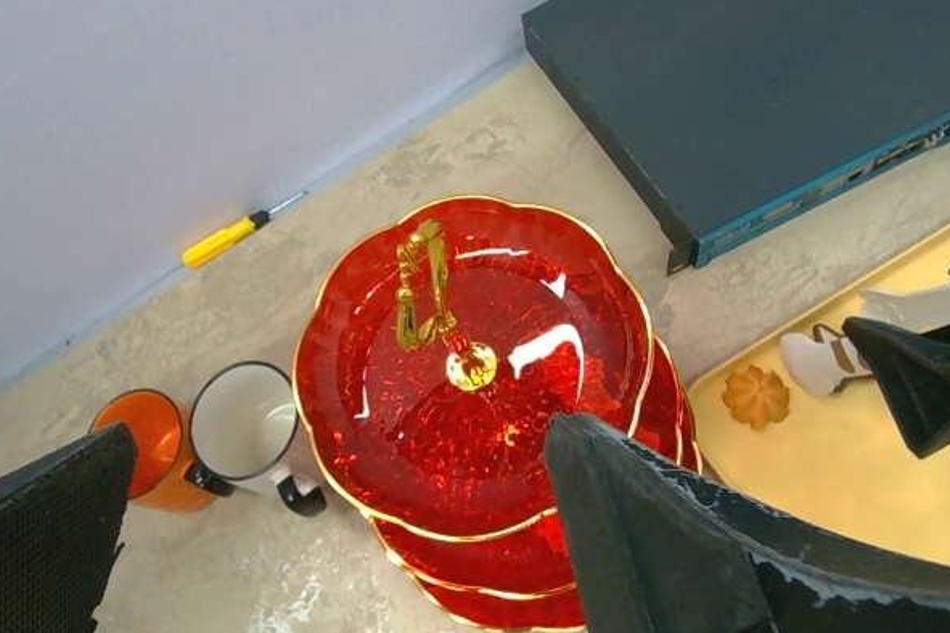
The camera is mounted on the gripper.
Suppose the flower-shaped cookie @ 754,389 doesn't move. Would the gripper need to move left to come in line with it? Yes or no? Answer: No.
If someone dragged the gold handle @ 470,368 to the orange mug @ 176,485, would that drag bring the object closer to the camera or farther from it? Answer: Farther.
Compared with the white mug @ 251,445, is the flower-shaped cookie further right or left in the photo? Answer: Right.
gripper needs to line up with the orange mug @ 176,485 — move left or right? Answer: Left.
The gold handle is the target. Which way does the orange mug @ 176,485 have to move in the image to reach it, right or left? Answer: Right.
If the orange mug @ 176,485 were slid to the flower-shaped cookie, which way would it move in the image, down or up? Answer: Up.
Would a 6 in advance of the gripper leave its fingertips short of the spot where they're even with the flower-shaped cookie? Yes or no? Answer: Yes.
